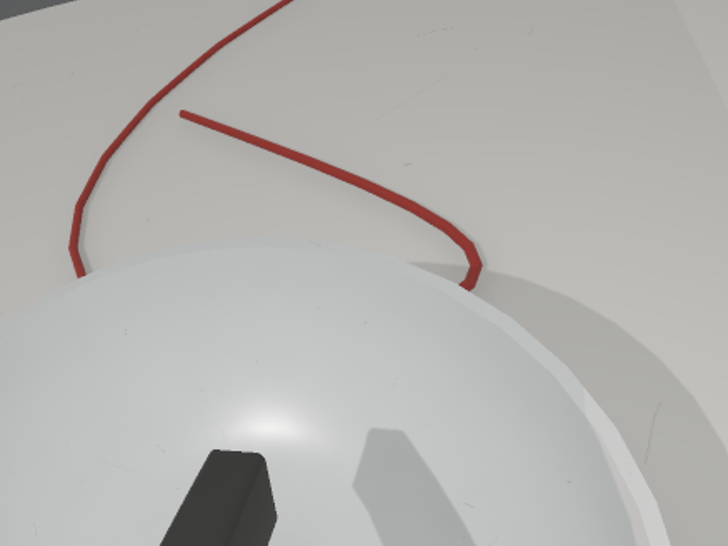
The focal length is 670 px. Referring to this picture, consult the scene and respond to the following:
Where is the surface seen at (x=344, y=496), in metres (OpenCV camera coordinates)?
(-0.006, 0.050, 0.144)

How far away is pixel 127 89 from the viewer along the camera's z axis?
315mm

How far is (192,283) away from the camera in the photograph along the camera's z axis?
152 millimetres

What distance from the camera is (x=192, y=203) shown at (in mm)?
237

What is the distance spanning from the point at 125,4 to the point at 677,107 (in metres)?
0.354

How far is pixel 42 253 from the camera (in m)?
0.236

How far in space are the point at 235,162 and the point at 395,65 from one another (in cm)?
8.3

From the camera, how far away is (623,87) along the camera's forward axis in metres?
0.243

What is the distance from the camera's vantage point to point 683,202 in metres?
0.194

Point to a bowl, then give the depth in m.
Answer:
[365, 443], 0.145 m

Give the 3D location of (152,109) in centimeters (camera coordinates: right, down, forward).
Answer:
(-9.9, -7.4, 29.4)

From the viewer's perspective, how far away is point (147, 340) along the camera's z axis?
0.157 meters

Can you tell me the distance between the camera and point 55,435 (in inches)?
5.95
